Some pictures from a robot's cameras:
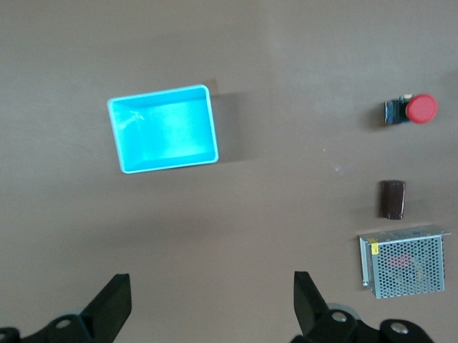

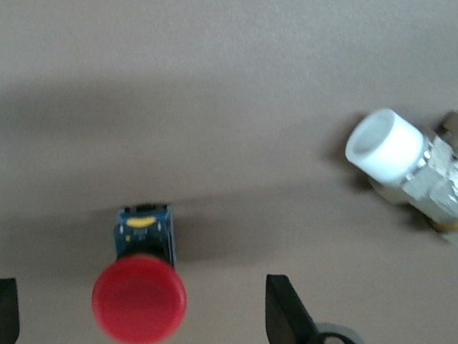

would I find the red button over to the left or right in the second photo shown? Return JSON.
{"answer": "left"}
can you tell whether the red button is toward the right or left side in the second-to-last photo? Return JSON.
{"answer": "right"}
